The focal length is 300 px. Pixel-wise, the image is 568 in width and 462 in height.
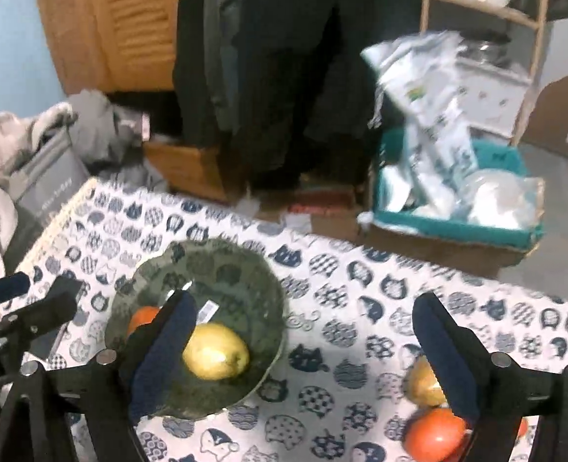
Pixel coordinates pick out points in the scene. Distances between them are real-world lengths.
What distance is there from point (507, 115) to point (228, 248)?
694 mm

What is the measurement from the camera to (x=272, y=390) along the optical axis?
0.303 meters

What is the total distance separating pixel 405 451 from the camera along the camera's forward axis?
0.252m

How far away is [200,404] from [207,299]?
0.512 ft

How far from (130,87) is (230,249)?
2.267 feet

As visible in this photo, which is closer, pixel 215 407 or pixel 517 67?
pixel 215 407

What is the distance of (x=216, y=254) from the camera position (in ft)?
1.465

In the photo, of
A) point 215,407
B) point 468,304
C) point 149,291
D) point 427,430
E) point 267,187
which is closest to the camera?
point 427,430

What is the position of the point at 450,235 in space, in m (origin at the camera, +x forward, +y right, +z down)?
(0.484, 0.297, 0.011)

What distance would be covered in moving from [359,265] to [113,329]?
0.342 meters

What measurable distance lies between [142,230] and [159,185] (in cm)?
55.6

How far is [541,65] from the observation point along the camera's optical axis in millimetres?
617

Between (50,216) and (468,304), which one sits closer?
(468,304)

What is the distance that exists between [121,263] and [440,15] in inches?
40.80

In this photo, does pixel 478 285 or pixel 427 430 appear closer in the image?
pixel 427 430

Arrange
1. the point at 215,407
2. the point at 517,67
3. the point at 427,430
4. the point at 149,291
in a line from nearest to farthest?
the point at 427,430, the point at 215,407, the point at 149,291, the point at 517,67

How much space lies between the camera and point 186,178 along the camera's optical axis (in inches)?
38.20

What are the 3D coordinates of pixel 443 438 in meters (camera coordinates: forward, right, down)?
(0.212, 0.149, 0.205)

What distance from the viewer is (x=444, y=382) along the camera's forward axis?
0.253ft

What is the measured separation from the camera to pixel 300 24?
428 mm

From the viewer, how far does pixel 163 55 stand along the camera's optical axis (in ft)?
2.134

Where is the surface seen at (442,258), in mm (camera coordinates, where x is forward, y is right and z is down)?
(535, 309, 57)

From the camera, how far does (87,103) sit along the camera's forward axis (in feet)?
2.344
